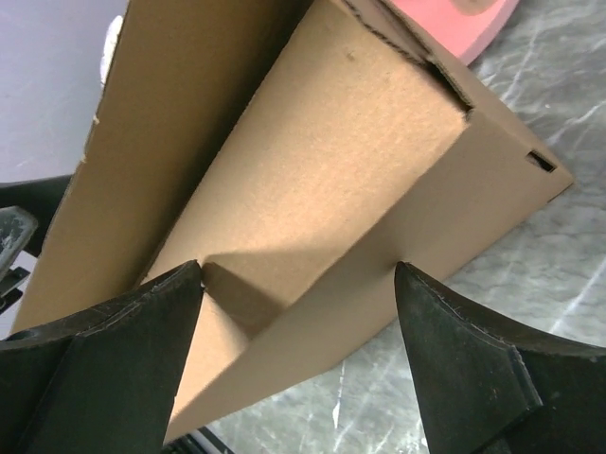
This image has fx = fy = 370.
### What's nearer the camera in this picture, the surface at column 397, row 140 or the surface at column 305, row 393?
surface at column 397, row 140

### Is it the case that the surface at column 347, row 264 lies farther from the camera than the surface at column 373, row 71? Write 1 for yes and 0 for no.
1

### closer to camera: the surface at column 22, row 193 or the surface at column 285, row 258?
surface at column 285, row 258

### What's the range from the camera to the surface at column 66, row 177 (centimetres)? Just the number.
24.7

